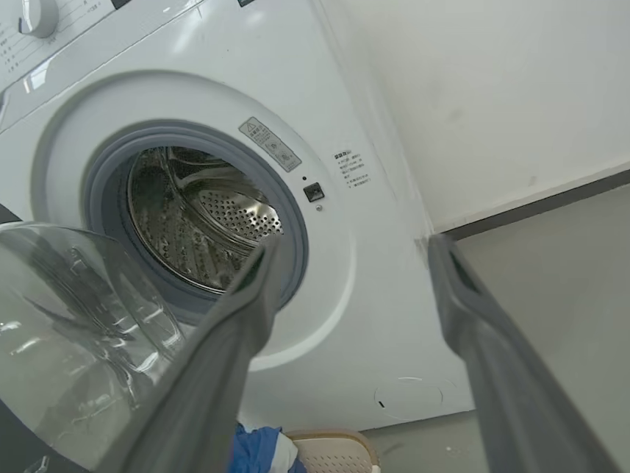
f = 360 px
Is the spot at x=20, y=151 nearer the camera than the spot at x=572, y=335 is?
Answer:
Yes.
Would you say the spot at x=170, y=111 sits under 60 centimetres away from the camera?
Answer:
Yes.
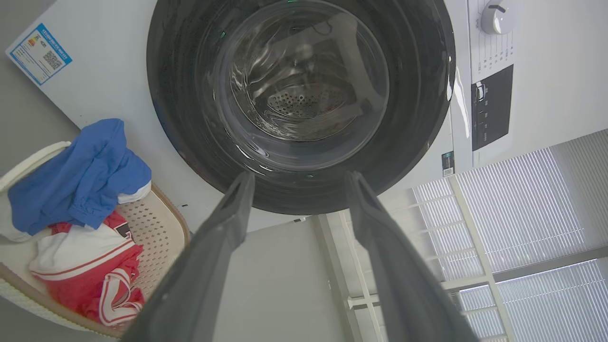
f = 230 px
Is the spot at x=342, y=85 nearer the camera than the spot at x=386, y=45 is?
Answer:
No.
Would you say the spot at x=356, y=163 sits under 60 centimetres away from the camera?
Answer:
Yes.
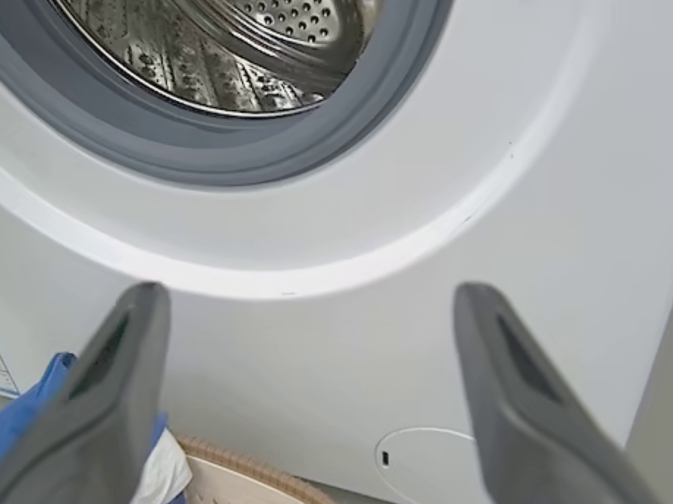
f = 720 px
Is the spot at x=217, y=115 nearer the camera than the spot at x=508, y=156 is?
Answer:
No.
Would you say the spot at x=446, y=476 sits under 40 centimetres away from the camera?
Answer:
No.
